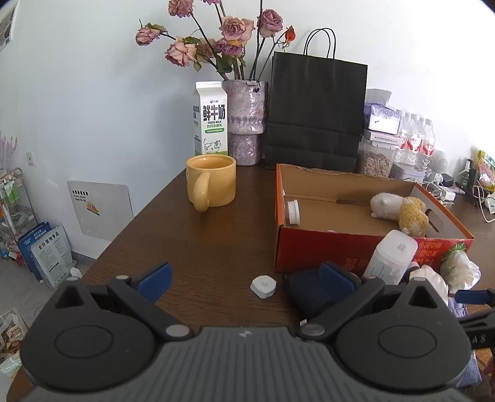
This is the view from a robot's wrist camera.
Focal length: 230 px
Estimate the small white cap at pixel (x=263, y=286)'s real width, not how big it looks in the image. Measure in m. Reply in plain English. From the image, the width of the small white cap at pixel (x=263, y=286) is estimated at 0.028 meters.
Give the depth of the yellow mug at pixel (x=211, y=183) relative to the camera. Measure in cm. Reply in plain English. The distance from the camera to the yellow mug at pixel (x=211, y=183) is 39.7 centimeters.
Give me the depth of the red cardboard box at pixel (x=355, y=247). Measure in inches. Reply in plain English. The distance between the lens and the red cardboard box at pixel (x=355, y=247) is 9.7 inches.
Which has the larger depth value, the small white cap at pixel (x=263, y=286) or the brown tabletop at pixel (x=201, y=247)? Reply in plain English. Between the small white cap at pixel (x=263, y=286) and the brown tabletop at pixel (x=201, y=247), the one lying at greater depth is the brown tabletop.
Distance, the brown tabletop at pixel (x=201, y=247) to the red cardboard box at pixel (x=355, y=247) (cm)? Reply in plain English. Between the brown tabletop at pixel (x=201, y=247) and the red cardboard box at pixel (x=355, y=247), the distance is 20.7 centimeters.
